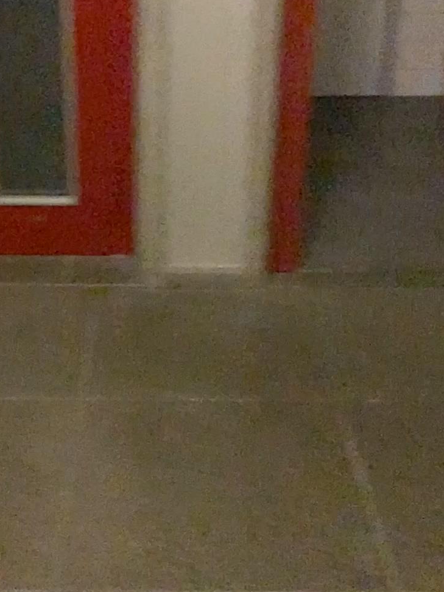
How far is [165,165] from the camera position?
9.80 ft

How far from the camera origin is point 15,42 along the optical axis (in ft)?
9.98

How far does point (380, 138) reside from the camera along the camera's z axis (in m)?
4.65

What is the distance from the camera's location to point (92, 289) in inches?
121

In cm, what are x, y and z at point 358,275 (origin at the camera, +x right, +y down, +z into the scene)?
(45, -7, 323)

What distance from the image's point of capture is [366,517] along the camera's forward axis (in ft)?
7.05

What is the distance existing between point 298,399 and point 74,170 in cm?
119

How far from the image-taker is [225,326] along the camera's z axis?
2909 mm

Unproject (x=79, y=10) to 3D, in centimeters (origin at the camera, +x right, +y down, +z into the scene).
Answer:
(-45, -90, 299)

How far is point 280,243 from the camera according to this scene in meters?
3.24

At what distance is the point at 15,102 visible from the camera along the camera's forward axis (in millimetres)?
3131

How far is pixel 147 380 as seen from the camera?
2.62 metres

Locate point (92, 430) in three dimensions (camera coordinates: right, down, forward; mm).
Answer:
(-319, 333, 2402)
